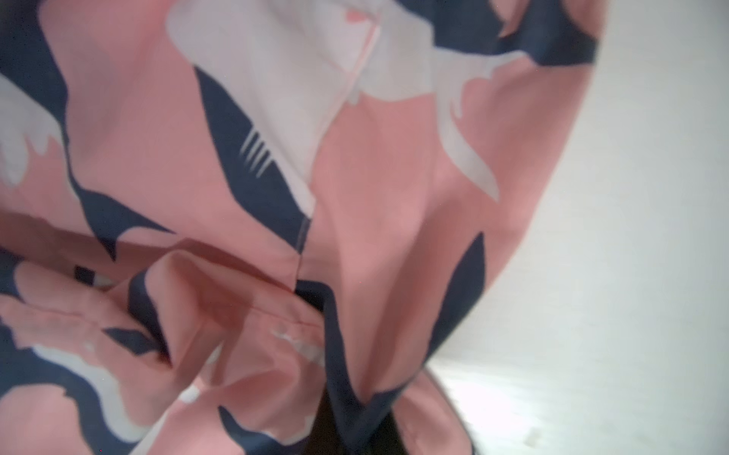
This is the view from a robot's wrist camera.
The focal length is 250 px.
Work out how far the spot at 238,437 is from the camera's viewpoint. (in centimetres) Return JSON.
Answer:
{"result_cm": 10.2}
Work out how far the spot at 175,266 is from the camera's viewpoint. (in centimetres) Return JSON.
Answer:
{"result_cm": 9.9}
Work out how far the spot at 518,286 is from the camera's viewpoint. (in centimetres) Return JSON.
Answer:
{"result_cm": 10.6}
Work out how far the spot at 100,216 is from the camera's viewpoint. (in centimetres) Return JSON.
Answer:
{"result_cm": 11.1}
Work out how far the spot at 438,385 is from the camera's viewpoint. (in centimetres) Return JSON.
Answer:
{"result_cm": 11.0}
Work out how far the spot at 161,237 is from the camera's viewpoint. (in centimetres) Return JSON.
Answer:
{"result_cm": 11.0}
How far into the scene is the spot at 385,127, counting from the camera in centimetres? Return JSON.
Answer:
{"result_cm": 10.3}
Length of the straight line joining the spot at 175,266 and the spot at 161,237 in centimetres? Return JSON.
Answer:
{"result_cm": 2.0}
